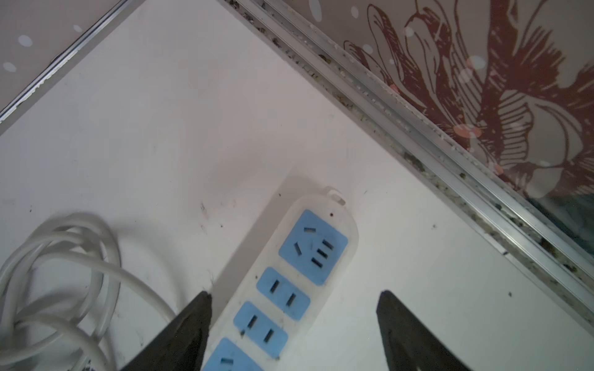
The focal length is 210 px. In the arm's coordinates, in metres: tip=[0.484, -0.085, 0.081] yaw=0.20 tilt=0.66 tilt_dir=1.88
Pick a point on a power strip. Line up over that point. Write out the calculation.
Power strip: pixel (277, 302)
Where the gripper would land: (298, 279)
Gap right in the image ≈ -0.014 m
Gap up in the image ≈ -0.013 m
Image right, in the arm's axes = (cos(yaw), sin(yaw)) = (cos(0.20), sin(0.20)) = (0.980, 0.199)
Image up, in the arm's axes = (-sin(yaw), cos(yaw)) = (-0.199, 0.980)
Move = gap right · image right + gap up · image up = -0.014 · (0.980, 0.199) + (-0.013) · (-0.199, 0.980) = (-0.011, -0.016) m
Target = tip + move = (0.484, -0.085) + (-0.011, -0.016) = (0.473, -0.101) m
Distance to move = √((-0.011)² + (-0.016)²) = 0.019 m
Lined up to begin with (within 0.02 m)? 0.019 < 0.02, so yes
